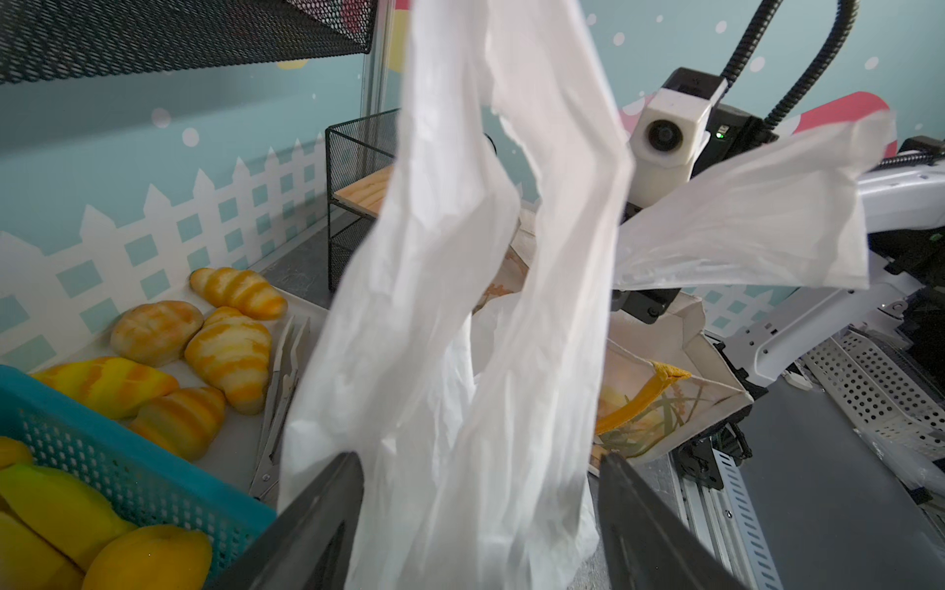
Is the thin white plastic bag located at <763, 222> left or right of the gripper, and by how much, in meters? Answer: Right 0.107 m
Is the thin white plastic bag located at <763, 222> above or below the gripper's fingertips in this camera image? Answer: Above
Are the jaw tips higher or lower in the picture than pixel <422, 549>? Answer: Higher
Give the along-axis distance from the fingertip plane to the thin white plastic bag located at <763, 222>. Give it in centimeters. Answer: 5.6 cm
